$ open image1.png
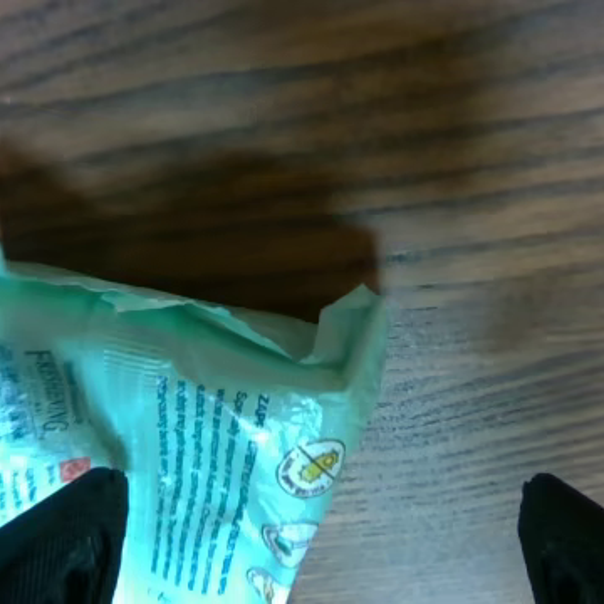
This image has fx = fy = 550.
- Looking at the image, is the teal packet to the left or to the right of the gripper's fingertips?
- left
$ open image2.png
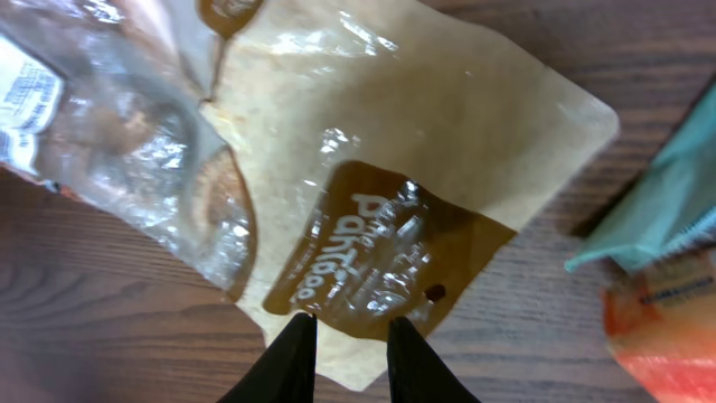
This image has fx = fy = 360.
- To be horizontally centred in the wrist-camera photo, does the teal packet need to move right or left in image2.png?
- left
